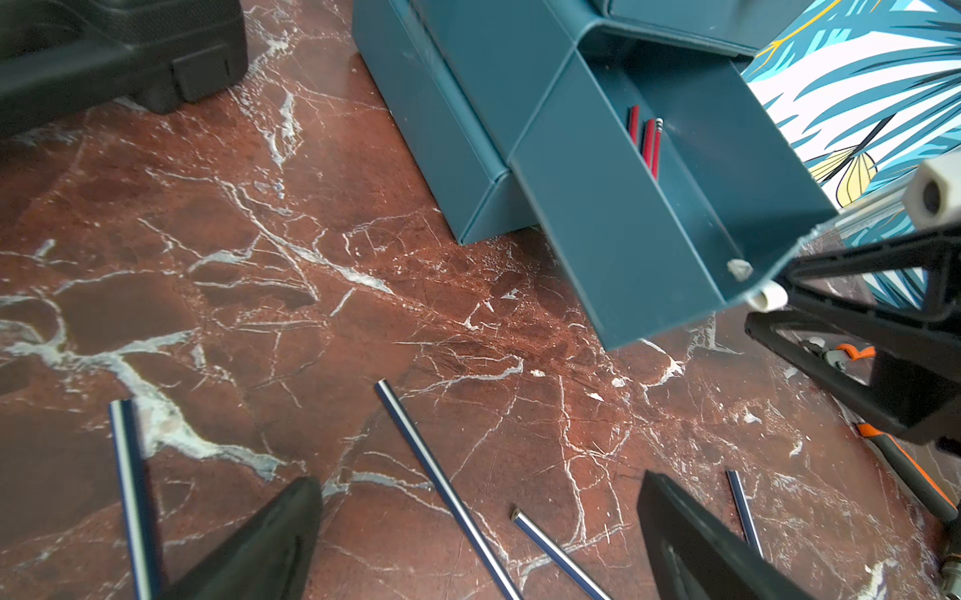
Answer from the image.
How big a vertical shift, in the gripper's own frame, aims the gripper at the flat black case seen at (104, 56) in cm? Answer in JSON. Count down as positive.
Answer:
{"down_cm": -11.2}
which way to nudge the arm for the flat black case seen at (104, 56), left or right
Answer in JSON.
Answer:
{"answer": "left"}
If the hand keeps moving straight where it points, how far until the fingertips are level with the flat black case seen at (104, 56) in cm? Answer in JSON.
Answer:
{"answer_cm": 12.5}
